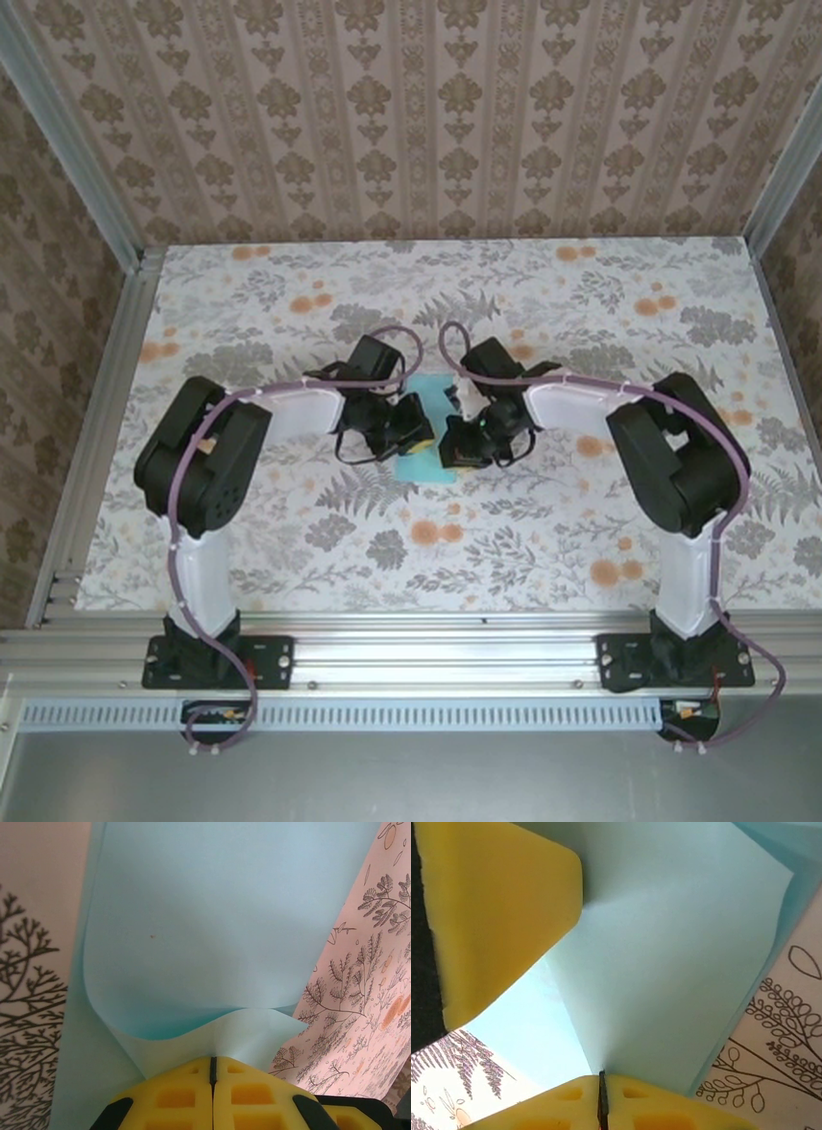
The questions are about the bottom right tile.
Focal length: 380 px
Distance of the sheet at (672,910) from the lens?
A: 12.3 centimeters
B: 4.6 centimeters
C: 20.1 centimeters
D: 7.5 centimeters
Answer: D
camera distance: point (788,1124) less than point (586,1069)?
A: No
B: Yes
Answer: B
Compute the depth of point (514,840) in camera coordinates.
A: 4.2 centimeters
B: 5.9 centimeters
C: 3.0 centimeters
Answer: B
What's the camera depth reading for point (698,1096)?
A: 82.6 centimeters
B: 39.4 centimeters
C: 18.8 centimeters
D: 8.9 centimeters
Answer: D
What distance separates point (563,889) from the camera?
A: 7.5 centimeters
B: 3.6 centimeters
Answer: A
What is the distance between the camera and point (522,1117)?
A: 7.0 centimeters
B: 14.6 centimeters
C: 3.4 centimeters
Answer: A
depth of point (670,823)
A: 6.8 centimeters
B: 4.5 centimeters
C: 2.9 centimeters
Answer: A
